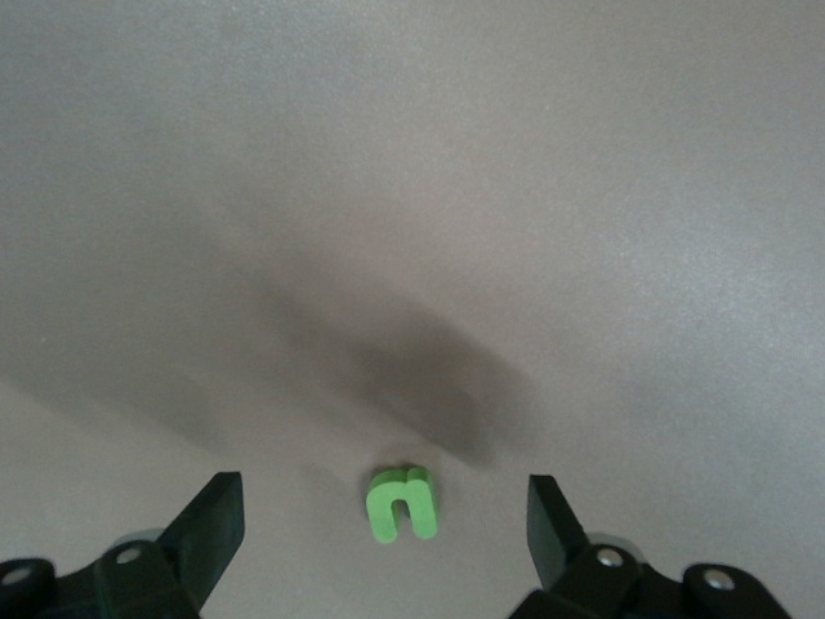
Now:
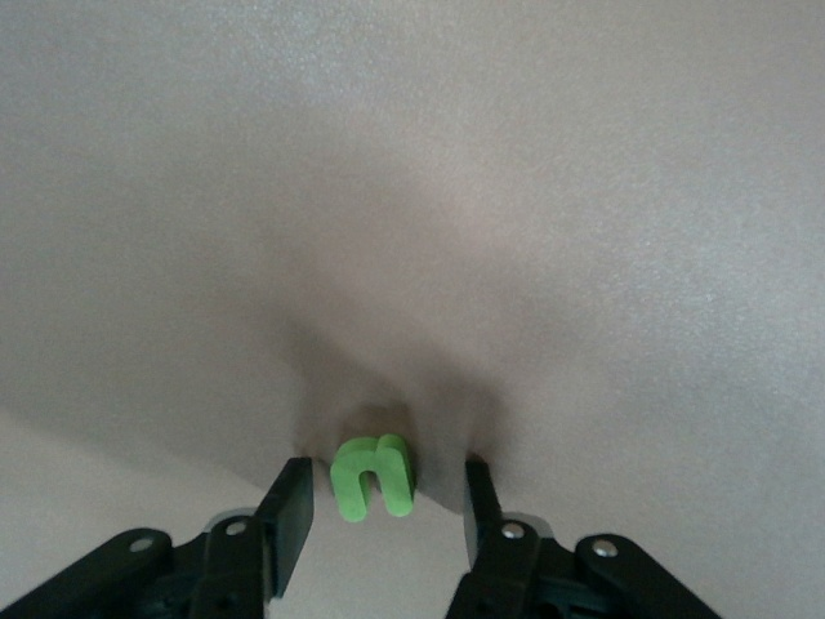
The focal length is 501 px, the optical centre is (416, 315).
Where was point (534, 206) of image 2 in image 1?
[541, 274]
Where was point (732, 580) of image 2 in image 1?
hidden
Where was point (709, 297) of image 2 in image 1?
[691, 348]
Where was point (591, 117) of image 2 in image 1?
[588, 202]
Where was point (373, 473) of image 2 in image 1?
[403, 501]
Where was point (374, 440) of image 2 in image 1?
[404, 472]
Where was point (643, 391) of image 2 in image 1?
[636, 428]
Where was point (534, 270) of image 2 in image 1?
[541, 327]
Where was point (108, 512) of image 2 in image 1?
hidden
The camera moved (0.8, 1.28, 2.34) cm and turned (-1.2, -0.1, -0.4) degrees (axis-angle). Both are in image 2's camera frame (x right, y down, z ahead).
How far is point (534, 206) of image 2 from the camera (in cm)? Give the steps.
In image 1: (541, 274)
Lens distortion: small
Corrected for the turn = (541, 274) rotated by (1.2, 0.1, 0.4) degrees = (542, 264)
Disparity in y = 264 - 206 = 58 px
Pixels from centre = 264 - 315 = -51 px
Depth = (focal length · move down - pixels from centre · move ahead) / disparity = (501 · 1.28 - (-51) · 2.34) / 58 = (641.28 - (-119.34)) / 58 = 760.62 / 58 = 13.1 cm
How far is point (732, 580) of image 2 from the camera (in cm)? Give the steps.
In image 1: hidden, so can't triangulate
Estimated depth ≈ 15.9 cm
